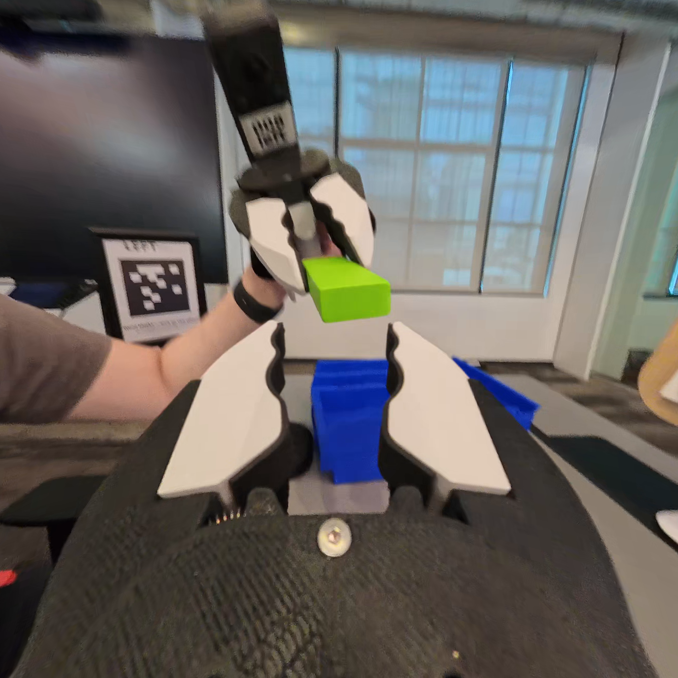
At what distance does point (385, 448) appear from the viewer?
7.3cm

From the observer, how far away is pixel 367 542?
50 millimetres

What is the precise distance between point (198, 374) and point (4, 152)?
167.9cm

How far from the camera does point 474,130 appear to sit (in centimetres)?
268.7

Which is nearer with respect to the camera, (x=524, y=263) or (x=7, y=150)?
(x=7, y=150)

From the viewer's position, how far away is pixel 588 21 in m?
1.949

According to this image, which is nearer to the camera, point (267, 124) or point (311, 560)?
point (311, 560)

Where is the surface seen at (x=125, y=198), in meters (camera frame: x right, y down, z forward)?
(-0.941, -0.619, 1.252)

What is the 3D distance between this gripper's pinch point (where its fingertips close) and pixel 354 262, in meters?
0.045

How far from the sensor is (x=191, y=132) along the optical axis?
1201mm

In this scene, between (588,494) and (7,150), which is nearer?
(588,494)

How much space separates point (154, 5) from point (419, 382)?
10.692 ft

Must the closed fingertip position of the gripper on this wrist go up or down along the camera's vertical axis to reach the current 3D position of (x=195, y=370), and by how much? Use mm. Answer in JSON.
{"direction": "down", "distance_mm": 47}

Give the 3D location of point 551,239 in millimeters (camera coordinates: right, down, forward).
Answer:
(2210, -1038, 2959)

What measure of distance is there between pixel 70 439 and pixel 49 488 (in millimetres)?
1653

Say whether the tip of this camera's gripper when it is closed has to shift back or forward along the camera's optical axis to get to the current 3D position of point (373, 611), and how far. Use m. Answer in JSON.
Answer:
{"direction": "back", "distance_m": 0.103}

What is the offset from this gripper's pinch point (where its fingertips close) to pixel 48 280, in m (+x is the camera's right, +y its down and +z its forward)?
(-1.356, -0.267, 1.184)

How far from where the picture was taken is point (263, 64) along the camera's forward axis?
179 millimetres

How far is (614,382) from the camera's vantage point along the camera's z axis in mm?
2750

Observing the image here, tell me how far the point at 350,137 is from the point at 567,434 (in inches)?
117.53

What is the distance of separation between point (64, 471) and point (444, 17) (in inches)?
157.47

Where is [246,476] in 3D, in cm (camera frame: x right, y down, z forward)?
(-2.1, 3.1, 6.5)

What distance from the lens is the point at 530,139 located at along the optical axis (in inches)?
107.47

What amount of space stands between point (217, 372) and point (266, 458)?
0.040 meters

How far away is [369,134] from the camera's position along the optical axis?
265.6 cm

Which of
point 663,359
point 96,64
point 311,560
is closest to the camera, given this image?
point 311,560

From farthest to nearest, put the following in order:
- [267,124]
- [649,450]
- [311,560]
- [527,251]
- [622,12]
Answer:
[527,251], [622,12], [649,450], [267,124], [311,560]
